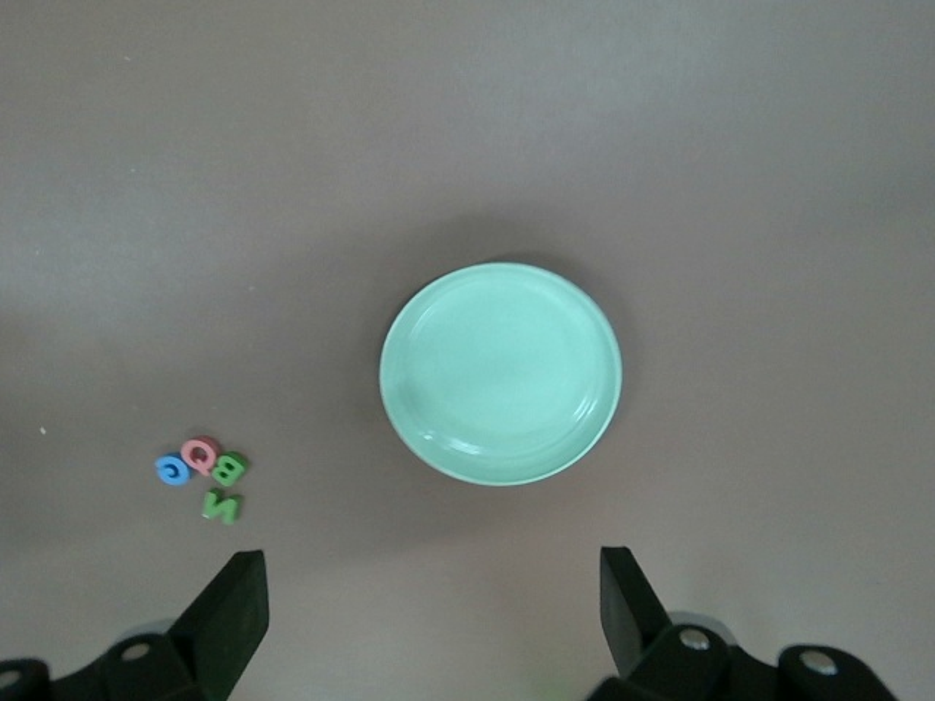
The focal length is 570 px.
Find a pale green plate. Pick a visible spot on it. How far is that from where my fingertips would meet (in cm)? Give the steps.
Where the fingertips would meet: pixel (433, 558), depth ≈ 16.4 cm
Pale green plate: pixel (501, 368), depth ≈ 48.8 cm
Forward = object depth - fingertip depth = 48.8 - 16.4 = 32.4 cm
Right of the fingertips ≈ 3.7 cm
Down from the fingertips ≈ -4.6 cm
Distance = √(forward² + right² + down²) = √(32.4² + 3.7² + (-4.6)²) = 32.9 cm
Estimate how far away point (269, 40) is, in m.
0.41
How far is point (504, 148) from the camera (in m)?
0.43
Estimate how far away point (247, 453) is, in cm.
53.4
